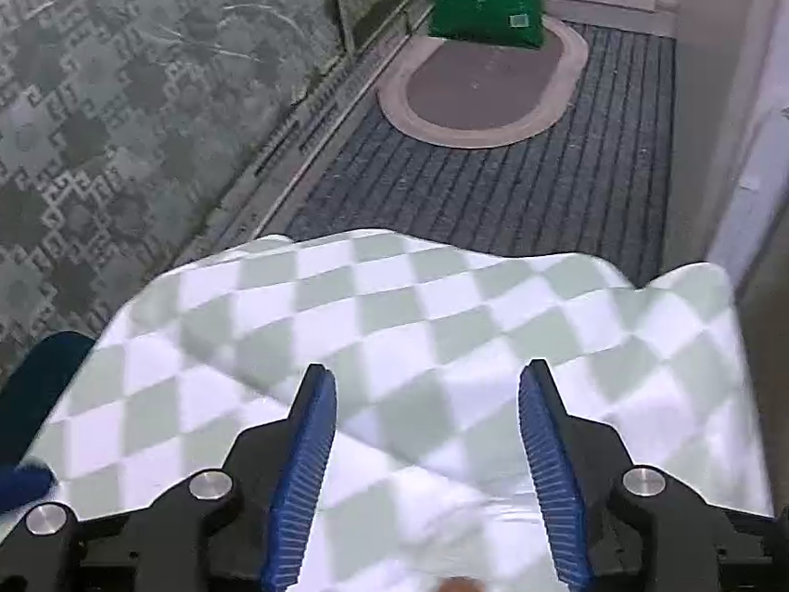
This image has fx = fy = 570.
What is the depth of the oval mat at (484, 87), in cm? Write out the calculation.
Physical size ≈ 43.3 cm
Opposite edges: (379, 104), (583, 72)
Size in the image = √((583 − 379)² + (104 − 72)²) = 206 px
Distance = focal length × physical size ÷ size in the image = 570 × 43.3 ÷ 206 = 119.8 cm
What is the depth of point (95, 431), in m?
0.215
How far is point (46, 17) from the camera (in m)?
0.445
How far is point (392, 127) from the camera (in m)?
1.068
